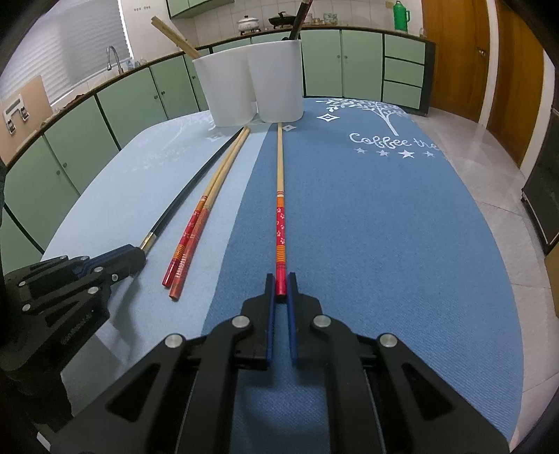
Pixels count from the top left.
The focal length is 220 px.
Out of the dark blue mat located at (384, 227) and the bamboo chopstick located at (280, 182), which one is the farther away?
Probably the bamboo chopstick.
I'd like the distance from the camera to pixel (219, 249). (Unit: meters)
0.150m, roughly.
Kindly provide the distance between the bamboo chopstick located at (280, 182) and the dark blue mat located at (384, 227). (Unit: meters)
Just about 0.095m.
